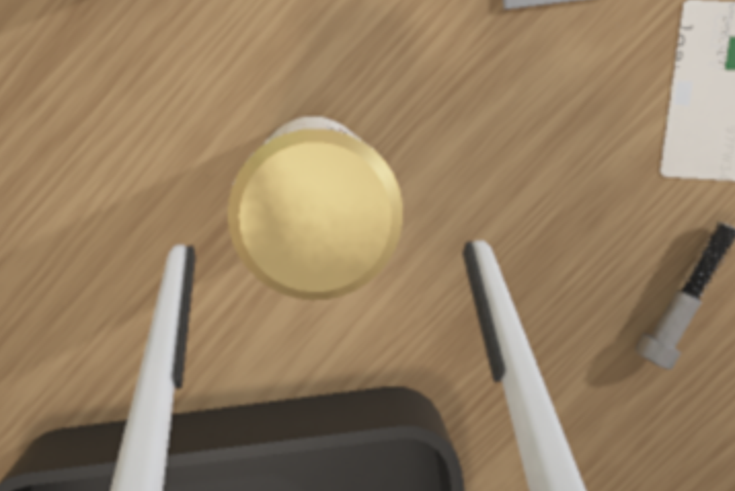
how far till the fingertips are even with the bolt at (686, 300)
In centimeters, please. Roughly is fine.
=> 8
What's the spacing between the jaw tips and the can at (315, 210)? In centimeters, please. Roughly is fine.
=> 5
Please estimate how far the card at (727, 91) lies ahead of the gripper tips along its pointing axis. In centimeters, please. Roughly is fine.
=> 16
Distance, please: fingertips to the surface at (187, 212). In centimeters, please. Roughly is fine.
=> 20
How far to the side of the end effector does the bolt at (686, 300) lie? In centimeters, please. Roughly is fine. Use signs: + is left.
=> -19
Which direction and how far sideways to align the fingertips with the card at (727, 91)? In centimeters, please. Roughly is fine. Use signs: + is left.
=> -21
